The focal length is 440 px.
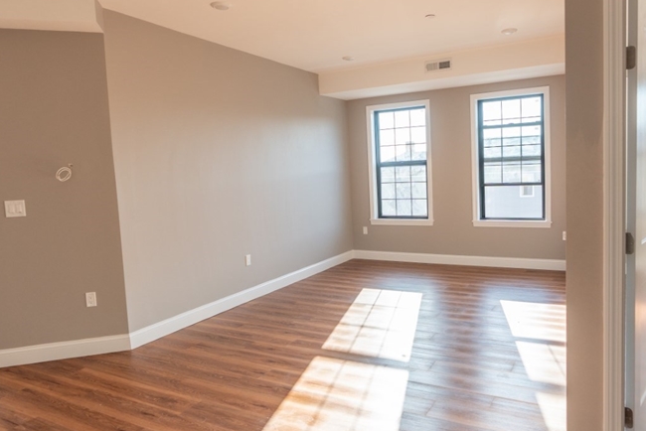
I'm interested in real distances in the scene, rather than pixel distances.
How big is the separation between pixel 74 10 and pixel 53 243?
5.91 ft

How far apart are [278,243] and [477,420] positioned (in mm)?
3549

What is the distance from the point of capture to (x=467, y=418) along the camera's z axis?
243cm

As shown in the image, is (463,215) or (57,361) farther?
(463,215)

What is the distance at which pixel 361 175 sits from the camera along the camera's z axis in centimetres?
697

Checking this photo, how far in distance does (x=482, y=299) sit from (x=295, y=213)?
2588 mm

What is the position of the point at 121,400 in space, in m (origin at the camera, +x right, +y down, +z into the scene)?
(-1.28, 1.20, 3.04)

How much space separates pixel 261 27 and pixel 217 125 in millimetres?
1101

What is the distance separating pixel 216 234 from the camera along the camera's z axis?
471 centimetres

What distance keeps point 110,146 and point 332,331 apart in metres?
2.42

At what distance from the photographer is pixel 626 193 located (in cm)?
163

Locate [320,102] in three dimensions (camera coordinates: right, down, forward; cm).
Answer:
(0, -162, 635)

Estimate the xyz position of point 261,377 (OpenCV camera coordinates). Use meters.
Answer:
(-0.41, 1.15, 3.20)

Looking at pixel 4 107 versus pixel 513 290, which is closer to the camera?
pixel 4 107

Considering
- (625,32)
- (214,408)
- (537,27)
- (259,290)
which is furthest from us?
(259,290)

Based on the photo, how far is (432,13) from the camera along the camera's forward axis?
3889mm

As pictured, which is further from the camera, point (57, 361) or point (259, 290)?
point (259, 290)

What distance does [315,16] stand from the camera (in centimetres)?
393

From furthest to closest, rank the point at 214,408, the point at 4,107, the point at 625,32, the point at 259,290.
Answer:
the point at 259,290, the point at 4,107, the point at 214,408, the point at 625,32

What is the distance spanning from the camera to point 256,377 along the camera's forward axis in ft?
10.5

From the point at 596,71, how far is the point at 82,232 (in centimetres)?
380

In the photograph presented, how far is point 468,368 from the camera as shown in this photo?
9.91ft

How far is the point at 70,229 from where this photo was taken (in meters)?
3.82
